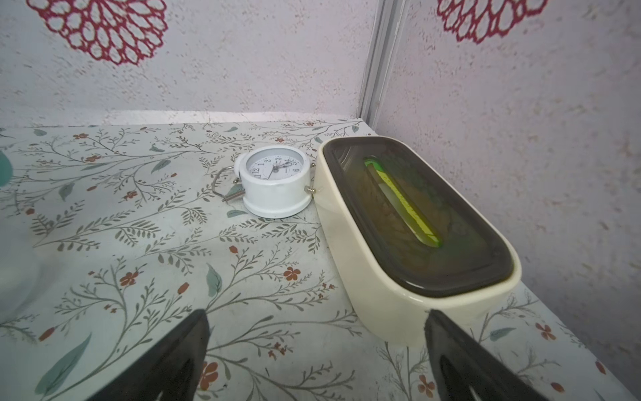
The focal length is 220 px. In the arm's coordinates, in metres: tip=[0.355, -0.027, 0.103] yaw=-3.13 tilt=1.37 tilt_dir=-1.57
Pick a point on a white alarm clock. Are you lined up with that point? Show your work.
White alarm clock: pixel (273, 181)
Where the gripper would land if it went straight down: (308, 390)
Gap right in the picture ≈ -0.045 m
Gap up in the picture ≈ 0.149 m
Picture right, in the arm's axes = (cos(yaw), sin(yaw)) = (cos(-3.13), sin(-3.13)) = (-1.000, -0.012)
Picture up, in the arm's axes = (-sin(yaw), cos(yaw)) = (0.012, -1.000)
Move = gap right * picture right + gap up * picture up = -0.045 * (-1.000, -0.012) + 0.149 * (0.012, -1.000) = (0.047, -0.148) m
Goal = tip + move = (0.355, -0.027) + (0.047, -0.148) = (0.402, -0.175) m
Length of the move = sqrt(0.047^2 + (-0.148)^2) = 0.155 m
Lined up (within 0.02 m)? 0.155 >= 0.02, so no
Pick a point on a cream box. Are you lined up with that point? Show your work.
Cream box: pixel (375, 302)
Where the gripper would land if it went straight down: (308, 390)
Gap right in the picture ≈ 0.042 m
Gap up in the picture ≈ 0.037 m
Picture right, in the arm's axes = (cos(yaw), sin(yaw)) = (cos(-3.13), sin(-3.13)) = (-1.000, -0.012)
Picture up, in the arm's axes = (-sin(yaw), cos(yaw)) = (0.012, -1.000)
Move = gap right * picture right + gap up * picture up = 0.042 * (-1.000, -0.012) + 0.037 * (0.012, -1.000) = (-0.042, -0.038) m
Goal = tip + move = (0.355, -0.027) + (-0.042, -0.038) = (0.313, -0.065) m
Length of the move = sqrt((-0.042)^2 + (-0.038)^2) = 0.057 m
Lined up (within 0.02 m)? 0.057 >= 0.02, so no
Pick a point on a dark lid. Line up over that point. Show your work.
Dark lid: pixel (401, 257)
Where the gripper would land if it went straight down: (308, 390)
Gap right in the picture ≈ 0.058 m
Gap up in the picture ≈ 0.054 m
Picture right, in the arm's axes = (cos(yaw), sin(yaw)) = (cos(-3.13), sin(-3.13)) = (-1.000, -0.012)
Picture up, in the arm's axes = (-sin(yaw), cos(yaw)) = (0.012, -1.000)
Move = gap right * picture right + gap up * picture up = 0.058 * (-1.000, -0.012) + 0.054 * (0.012, -1.000) = (-0.057, -0.055) m
Goal = tip + move = (0.355, -0.027) + (-0.057, -0.055) = (0.298, -0.082) m
Length of the move = sqrt((-0.057)^2 + (-0.055)^2) = 0.079 m
Lined up before moving (within 0.02 m)? 0.079 >= 0.02, so no
